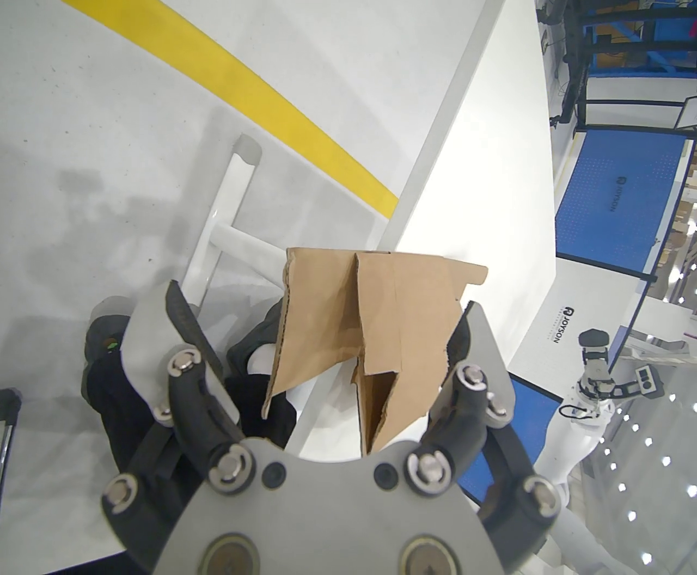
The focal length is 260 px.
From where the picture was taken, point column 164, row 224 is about 23in away.
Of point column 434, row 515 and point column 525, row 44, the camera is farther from point column 525, row 44.
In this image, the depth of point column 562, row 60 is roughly 75in.
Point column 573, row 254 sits 107in from the camera.
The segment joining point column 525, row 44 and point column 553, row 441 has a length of 36in.
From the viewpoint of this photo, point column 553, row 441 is 27in away.
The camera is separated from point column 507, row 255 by 14in.
